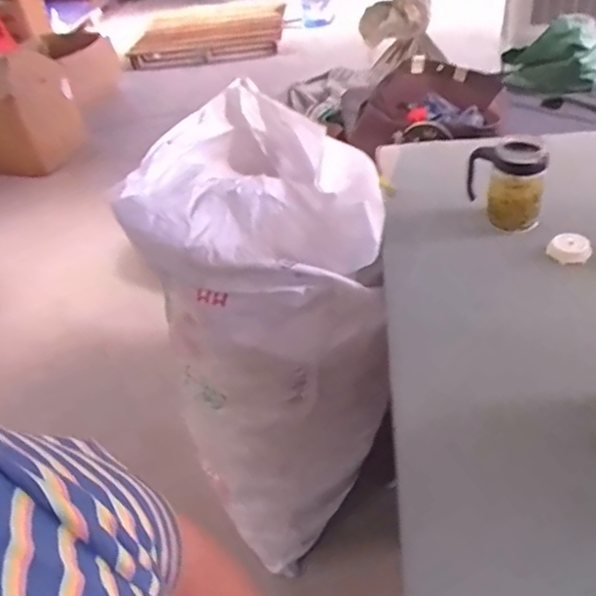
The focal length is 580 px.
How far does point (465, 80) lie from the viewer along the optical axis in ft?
4.26

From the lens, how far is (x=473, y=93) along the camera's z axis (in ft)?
4.36

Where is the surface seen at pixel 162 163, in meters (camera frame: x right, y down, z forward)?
(-0.237, -0.235, 1.003)

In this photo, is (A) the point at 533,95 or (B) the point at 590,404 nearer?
(B) the point at 590,404

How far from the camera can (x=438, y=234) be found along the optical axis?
3.077 ft

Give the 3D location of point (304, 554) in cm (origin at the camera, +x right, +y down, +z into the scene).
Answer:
(1.3, 54.5, 122.2)

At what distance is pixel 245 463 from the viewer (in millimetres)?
1182

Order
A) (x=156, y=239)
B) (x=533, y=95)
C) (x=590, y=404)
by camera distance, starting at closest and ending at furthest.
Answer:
1. (x=590, y=404)
2. (x=156, y=239)
3. (x=533, y=95)

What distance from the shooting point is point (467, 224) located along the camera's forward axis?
939 mm

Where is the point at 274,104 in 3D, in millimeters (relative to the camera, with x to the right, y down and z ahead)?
(-44, -358, 1066)

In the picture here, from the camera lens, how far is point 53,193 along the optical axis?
8.238ft

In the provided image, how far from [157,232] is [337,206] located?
26.3cm

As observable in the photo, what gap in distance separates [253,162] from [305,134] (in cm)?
15.1

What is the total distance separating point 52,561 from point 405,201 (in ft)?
2.87

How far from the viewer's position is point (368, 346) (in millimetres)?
955

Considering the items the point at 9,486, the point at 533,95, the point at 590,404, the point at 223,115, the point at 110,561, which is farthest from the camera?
the point at 533,95

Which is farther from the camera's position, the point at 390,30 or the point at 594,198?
the point at 390,30

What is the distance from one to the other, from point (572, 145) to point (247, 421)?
31.39 inches

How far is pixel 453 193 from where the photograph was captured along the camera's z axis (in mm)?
964

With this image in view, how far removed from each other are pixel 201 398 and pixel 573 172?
2.735ft

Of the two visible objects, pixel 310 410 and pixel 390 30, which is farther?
pixel 390 30

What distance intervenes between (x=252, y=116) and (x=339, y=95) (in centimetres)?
103.6

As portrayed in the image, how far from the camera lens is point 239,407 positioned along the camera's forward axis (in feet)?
3.44
